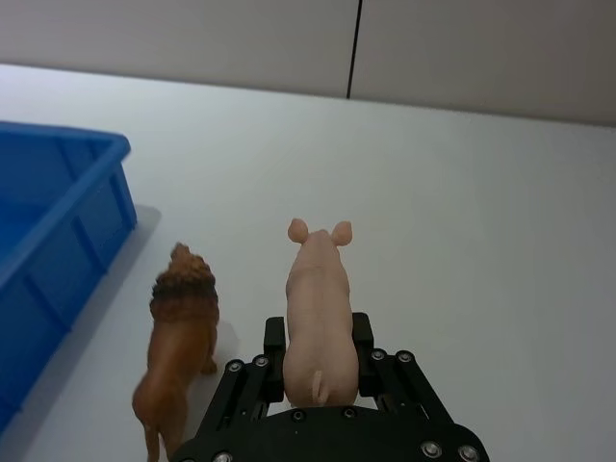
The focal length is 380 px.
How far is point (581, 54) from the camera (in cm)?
42.9
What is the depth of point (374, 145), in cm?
42.3
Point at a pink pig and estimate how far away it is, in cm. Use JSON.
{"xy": [320, 368], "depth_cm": 13.8}
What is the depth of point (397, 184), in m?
0.377
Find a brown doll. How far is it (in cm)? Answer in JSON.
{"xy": [185, 298], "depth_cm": 18.1}
